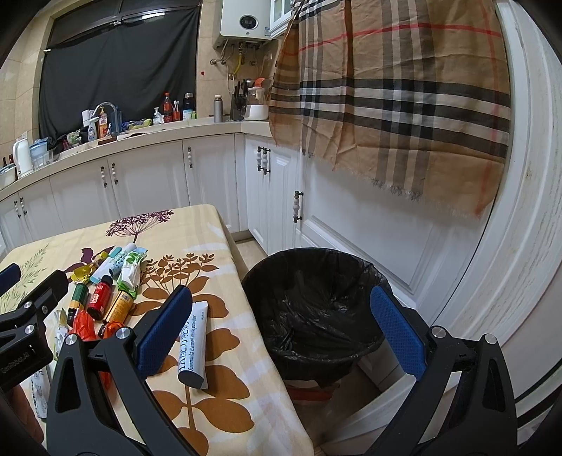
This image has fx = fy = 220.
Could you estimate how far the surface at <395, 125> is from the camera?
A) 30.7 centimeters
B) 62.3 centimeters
A
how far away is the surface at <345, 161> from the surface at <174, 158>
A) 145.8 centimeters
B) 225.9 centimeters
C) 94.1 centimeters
C
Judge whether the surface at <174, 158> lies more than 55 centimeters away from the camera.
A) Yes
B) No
A
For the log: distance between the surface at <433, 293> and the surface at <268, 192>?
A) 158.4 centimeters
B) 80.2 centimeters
B
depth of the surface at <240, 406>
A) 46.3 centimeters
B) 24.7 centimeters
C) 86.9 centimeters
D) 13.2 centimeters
D
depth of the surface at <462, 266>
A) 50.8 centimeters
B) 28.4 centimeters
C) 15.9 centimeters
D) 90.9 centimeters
B
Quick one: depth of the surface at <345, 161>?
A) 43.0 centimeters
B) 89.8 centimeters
A
